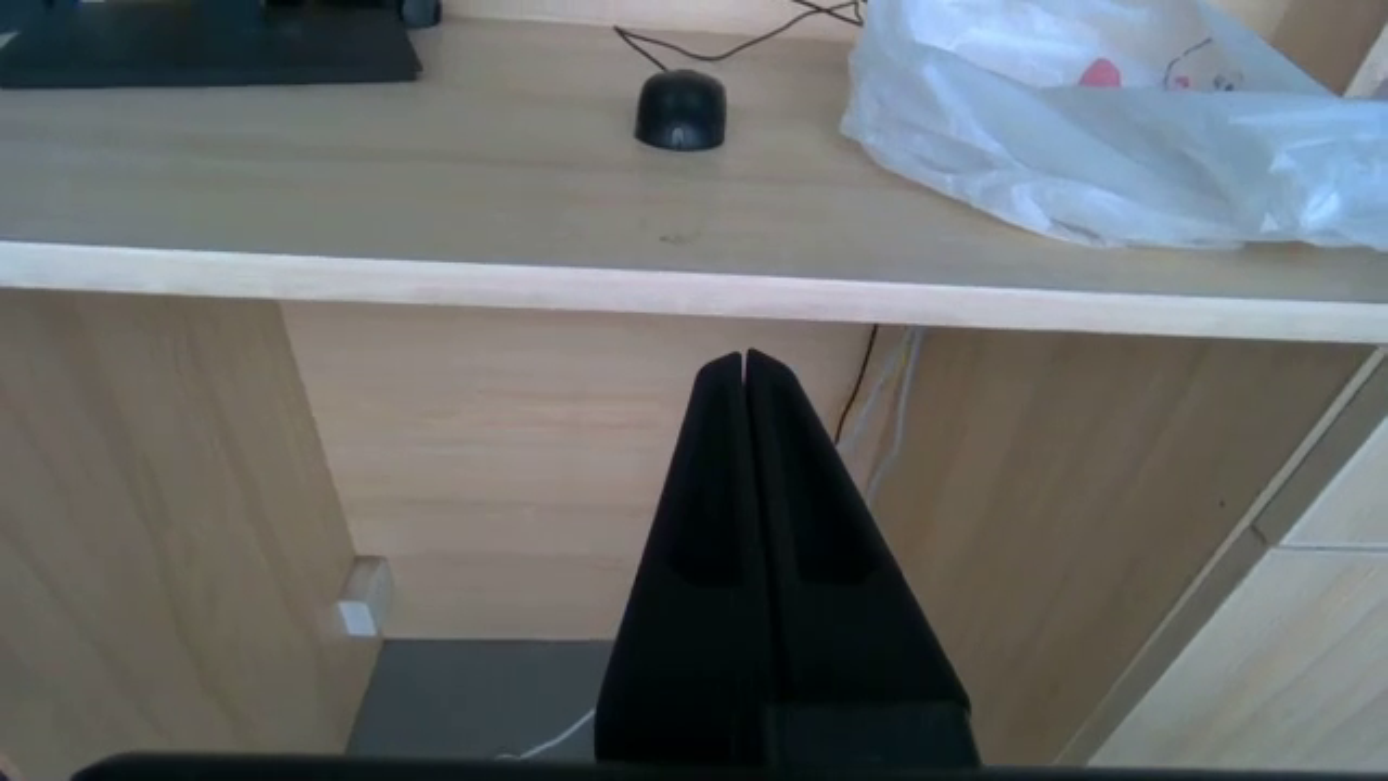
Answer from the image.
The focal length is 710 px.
Pushing the bag located at <1217, 155> to the mouse moves it, in depth from the camera, farther
direction to move the bag located at <1217, 155> to reach the mouse, left or right: left
